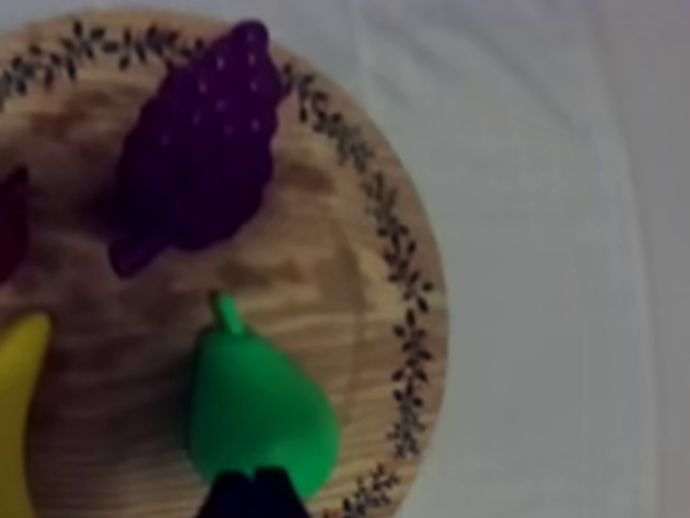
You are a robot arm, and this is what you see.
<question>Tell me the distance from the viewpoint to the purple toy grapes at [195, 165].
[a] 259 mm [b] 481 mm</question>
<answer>[a]</answer>
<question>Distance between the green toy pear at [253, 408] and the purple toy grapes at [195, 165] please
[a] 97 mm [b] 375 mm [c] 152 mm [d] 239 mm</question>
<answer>[a]</answer>
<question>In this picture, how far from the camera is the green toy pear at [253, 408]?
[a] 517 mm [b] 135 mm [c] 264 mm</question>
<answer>[c]</answer>
